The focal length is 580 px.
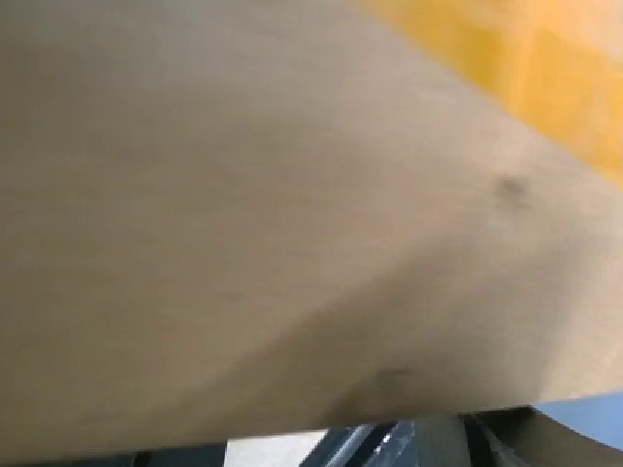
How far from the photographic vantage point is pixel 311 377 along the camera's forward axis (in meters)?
0.057

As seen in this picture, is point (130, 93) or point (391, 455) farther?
point (391, 455)

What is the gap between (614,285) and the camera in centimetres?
8.7

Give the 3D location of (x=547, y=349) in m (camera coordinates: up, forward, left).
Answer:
(-0.017, 0.082, -0.035)

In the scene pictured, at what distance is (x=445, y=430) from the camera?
0.304 ft

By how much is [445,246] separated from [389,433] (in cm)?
27.4

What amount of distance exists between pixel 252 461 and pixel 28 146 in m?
0.241

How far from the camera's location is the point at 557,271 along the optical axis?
0.247 feet

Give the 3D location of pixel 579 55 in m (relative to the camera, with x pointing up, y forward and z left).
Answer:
(0.020, 0.062, -0.030)

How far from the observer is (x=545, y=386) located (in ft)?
0.284

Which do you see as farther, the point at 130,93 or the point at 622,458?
the point at 622,458

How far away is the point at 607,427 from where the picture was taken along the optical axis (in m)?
0.564

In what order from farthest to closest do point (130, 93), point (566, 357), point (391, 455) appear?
point (391, 455) → point (566, 357) → point (130, 93)

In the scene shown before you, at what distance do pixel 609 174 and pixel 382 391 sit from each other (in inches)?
1.65

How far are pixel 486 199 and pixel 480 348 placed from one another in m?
0.022

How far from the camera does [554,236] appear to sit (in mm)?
71

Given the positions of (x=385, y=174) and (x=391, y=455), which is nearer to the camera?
(x=385, y=174)

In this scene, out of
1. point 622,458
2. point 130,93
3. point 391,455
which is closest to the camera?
point 130,93

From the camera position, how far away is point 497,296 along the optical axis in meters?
0.069

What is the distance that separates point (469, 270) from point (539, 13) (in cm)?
2.8

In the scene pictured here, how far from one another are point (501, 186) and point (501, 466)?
0.032m

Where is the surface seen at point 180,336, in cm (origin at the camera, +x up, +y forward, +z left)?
(-0.8, 4.6, 1.0)

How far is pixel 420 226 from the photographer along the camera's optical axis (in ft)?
0.186
